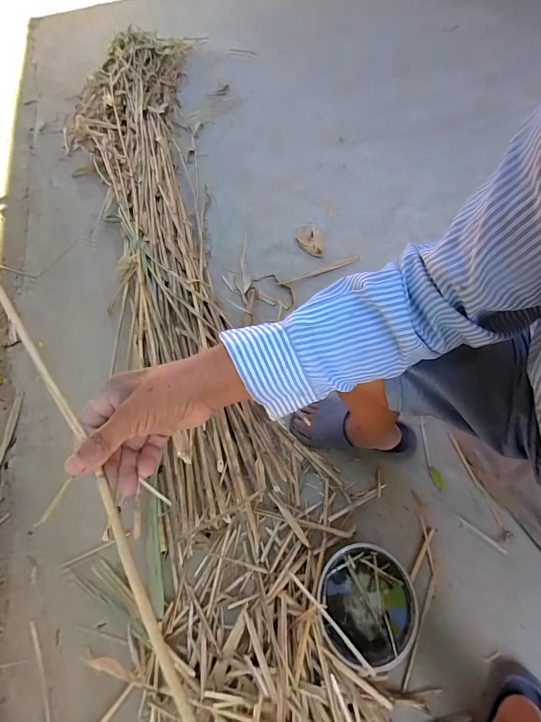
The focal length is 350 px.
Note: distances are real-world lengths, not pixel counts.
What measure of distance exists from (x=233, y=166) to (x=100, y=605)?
1471mm

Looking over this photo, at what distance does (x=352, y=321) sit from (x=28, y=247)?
141.1 centimetres

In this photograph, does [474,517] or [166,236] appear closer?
[474,517]

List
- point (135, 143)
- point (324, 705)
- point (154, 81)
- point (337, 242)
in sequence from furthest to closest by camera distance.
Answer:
point (154, 81)
point (135, 143)
point (337, 242)
point (324, 705)

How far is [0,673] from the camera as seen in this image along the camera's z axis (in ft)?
2.484

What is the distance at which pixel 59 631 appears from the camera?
773mm

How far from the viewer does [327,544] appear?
737 millimetres

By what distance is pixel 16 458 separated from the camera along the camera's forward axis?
94.7 cm

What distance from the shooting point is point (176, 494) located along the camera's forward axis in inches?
30.36

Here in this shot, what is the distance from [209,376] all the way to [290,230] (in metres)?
1.082

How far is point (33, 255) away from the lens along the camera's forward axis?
1.292 m

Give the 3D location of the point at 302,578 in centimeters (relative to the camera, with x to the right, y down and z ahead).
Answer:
(6.6, 38.8, 70.4)

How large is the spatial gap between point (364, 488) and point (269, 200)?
1.059 m

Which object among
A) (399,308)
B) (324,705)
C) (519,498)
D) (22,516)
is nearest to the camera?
(399,308)

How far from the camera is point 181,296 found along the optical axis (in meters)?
0.969

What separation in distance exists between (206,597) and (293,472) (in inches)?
10.51

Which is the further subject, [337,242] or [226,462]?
[337,242]

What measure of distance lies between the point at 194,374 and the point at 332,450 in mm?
578

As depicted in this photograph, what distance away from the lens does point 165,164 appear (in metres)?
1.306

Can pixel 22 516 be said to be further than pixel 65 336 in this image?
No

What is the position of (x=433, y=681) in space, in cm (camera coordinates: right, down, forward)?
(27.3, 51.5, 62.6)

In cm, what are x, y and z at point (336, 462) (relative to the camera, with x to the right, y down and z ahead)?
(15.2, 21.4, 80.5)

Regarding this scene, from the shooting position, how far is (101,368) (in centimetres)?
111.1
